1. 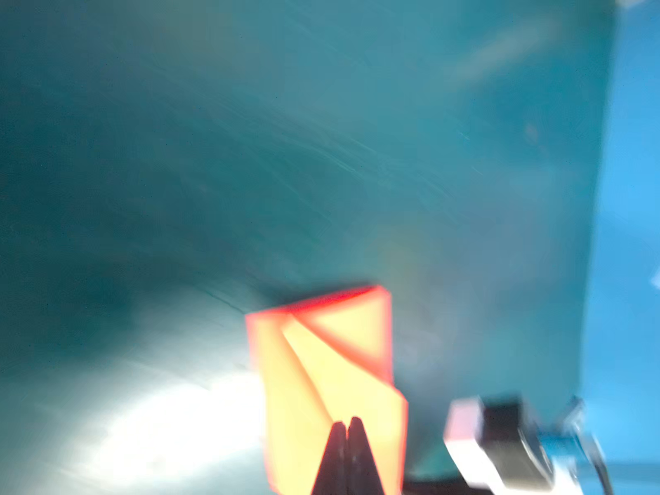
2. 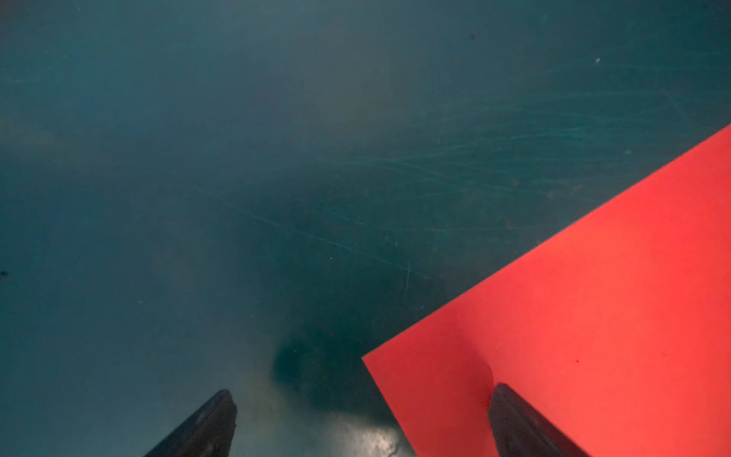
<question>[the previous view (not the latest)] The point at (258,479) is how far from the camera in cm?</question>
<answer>approx. 16.6 centimetres</answer>
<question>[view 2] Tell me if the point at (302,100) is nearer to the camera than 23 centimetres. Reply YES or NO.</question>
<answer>YES</answer>
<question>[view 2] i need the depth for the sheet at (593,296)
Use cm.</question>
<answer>approx. 9.1 centimetres</answer>
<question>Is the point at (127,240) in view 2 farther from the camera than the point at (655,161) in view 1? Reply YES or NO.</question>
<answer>NO</answer>
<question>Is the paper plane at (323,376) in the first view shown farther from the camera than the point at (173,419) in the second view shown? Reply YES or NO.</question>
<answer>YES</answer>
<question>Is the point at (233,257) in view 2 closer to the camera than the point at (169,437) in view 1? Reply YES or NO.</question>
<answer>YES</answer>
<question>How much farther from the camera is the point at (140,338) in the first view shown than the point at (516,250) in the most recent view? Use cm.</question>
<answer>3.3 centimetres</answer>
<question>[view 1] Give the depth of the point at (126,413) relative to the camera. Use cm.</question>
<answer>approx. 12.8 centimetres</answer>
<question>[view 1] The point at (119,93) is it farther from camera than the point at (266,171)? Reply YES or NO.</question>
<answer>NO</answer>
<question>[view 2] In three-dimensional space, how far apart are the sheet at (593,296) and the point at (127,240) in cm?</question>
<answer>approx. 19.9 centimetres</answer>
